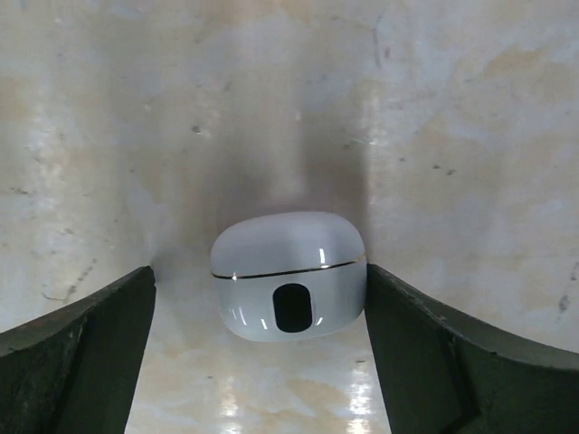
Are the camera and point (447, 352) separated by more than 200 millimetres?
No
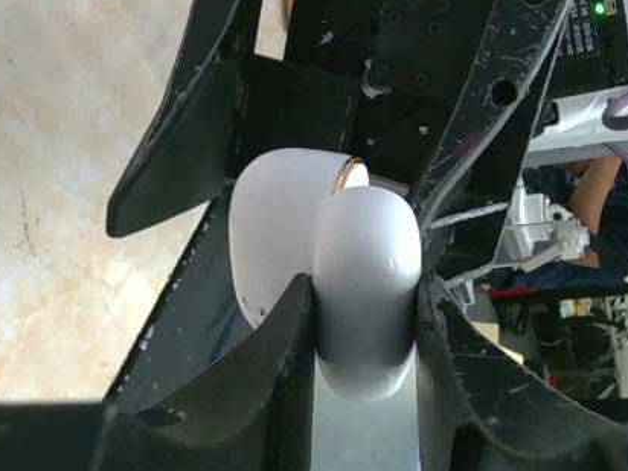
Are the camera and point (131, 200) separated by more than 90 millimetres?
Yes
